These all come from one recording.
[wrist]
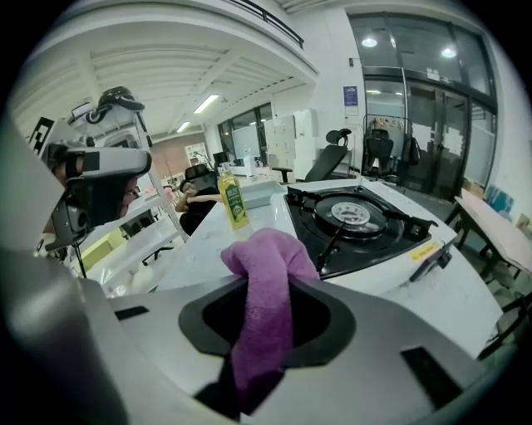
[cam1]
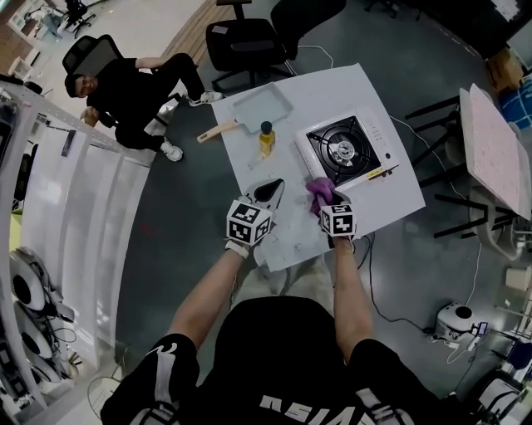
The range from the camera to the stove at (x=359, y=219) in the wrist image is 19 centimeters.
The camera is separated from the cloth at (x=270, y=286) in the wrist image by 7 centimeters.
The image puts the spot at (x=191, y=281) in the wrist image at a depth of 21 centimeters.
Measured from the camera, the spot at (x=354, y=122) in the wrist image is 202 centimeters away.
